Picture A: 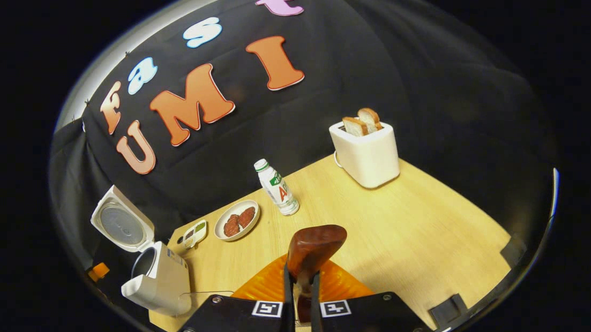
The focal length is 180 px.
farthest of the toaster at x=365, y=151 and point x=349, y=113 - point x=349, y=113
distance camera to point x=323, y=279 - 8.9cm
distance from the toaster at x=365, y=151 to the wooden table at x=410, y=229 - 21.1cm
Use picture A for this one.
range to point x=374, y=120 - 35.8cm
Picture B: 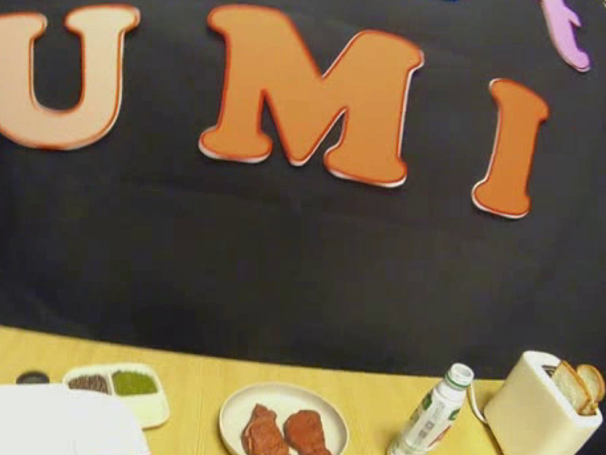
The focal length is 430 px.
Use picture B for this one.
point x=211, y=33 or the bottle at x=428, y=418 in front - the bottle at x=428, y=418
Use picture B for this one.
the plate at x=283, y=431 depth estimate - 60.0cm
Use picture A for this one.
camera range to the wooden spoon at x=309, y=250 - 7.9cm
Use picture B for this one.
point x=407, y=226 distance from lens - 76.9cm
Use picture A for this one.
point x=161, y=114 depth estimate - 59.2cm
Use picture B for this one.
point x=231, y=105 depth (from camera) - 68.3cm
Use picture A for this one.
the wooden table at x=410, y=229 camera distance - 25.2cm
